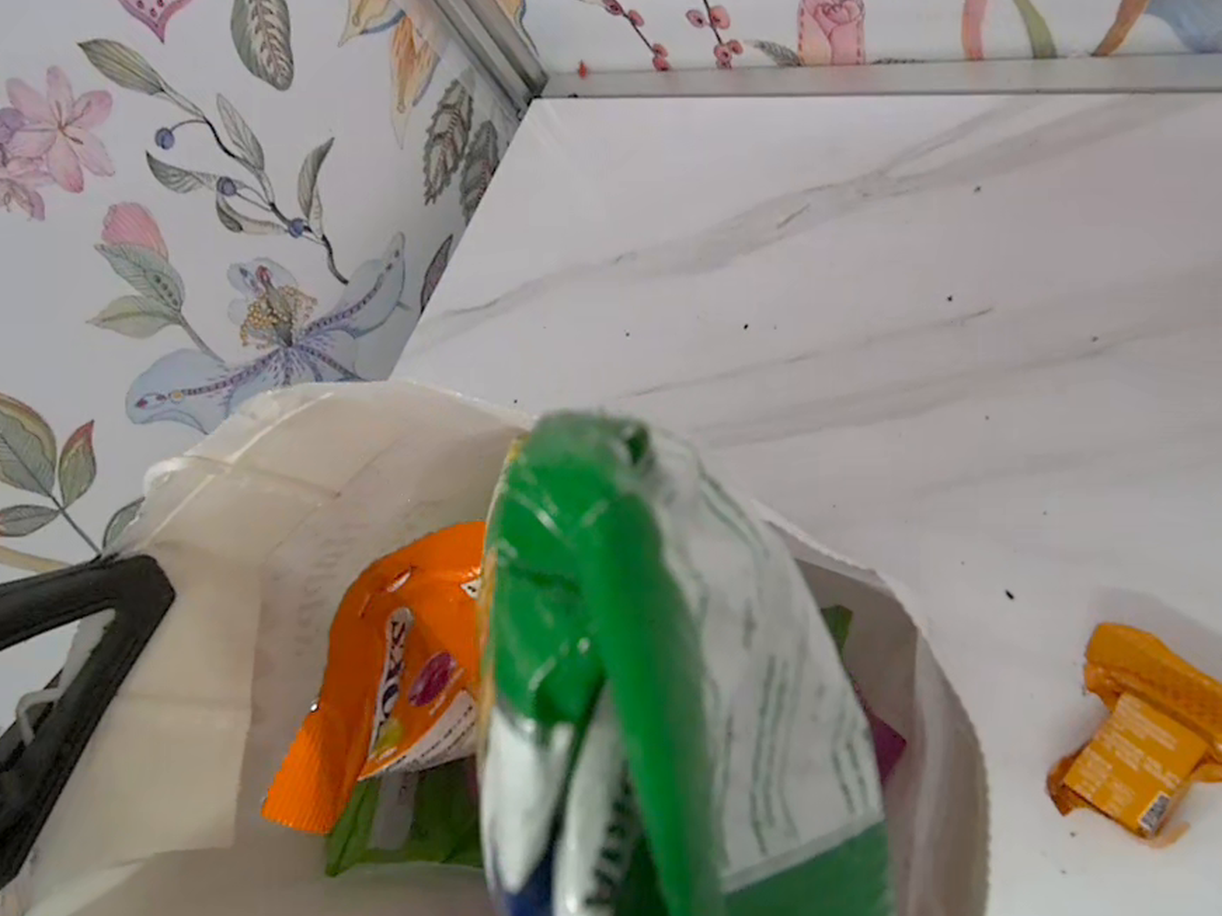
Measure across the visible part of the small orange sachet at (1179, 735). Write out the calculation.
Real size ≈ 5.9 cm
Endpoints: (1148, 837), (1199, 671)
Size in pixels = √((1199 − 1148)² + (837 − 671)²) = 174 px
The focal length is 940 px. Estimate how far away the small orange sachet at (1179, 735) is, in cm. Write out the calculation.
Distance = focal length × real size / size in pixels = 940 × 5.9 / 174 = 31.9 cm
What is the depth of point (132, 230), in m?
0.59
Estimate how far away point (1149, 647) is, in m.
0.35
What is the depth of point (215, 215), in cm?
62.5
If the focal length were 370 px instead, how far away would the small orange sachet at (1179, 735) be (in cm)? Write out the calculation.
Distance = focal length × real size / size in pixels = 370 × 5.9 / 174 = 12.5 cm
